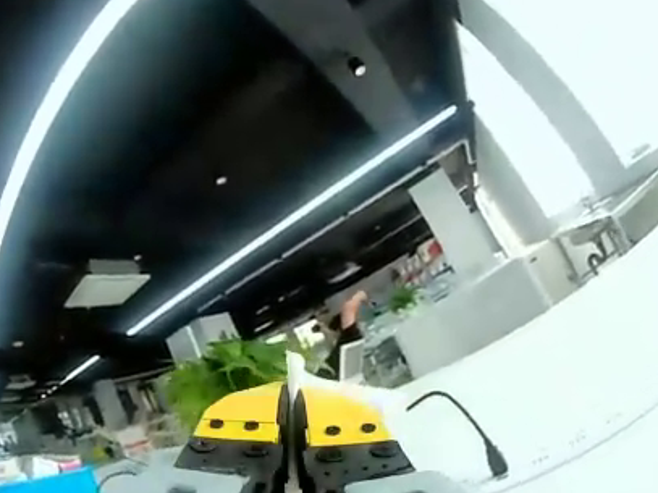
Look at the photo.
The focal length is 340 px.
Question: What is the depth value of the spot at pixel 123,438? Round it. Use a full sentence.
Answer: The spot at pixel 123,438 has a depth from the camera of 91 cm.

Question: The spot at pixel 269,25: more than 380 cm from the lens or not?
Answer: No

Question: Tell me how far it is between the spot at pixel 269,25 and the spot at pixel 105,235. Round it. Use a full sentence.
Answer: The straight-line distance between the spot at pixel 269,25 and the spot at pixel 105,235 is 254 cm.

Question: Give the depth of the spot at pixel 353,162 relative to the camera. Round it. Use a full sentence.
Answer: From the viewpoint of this photo, the spot at pixel 353,162 is 383 cm away.

Question: How far is the spot at pixel 149,20 from me, looking through this camera? Round it. Use a full sentence.
Answer: In camera coordinates, the spot at pixel 149,20 has a depth of 145 cm.

Question: How much distance separates the camera from the spot at pixel 105,235? Round it. Use a full sentence.
Answer: In this image, the depth of the spot at pixel 105,235 is roughly 294 cm.

